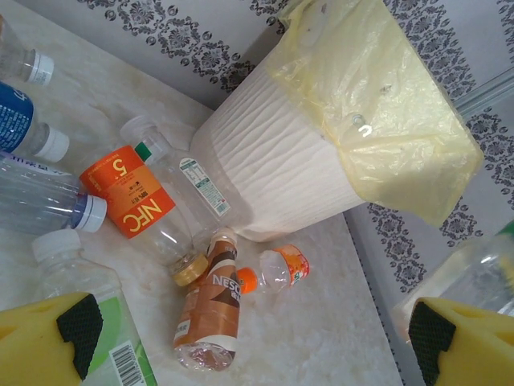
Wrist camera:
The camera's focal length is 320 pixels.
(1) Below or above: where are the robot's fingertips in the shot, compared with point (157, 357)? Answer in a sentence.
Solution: The robot's fingertips appear above point (157, 357) in the shot.
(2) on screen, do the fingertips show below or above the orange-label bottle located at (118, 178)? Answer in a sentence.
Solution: In the picture, the fingertips are below the orange-label bottle located at (118, 178).
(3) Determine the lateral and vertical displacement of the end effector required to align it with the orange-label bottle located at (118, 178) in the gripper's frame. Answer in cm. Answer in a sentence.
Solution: Move the gripper 12.5cm to the left and 4.1cm down.
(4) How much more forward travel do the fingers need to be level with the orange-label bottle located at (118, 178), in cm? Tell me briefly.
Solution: 19.7cm along the approach axis.
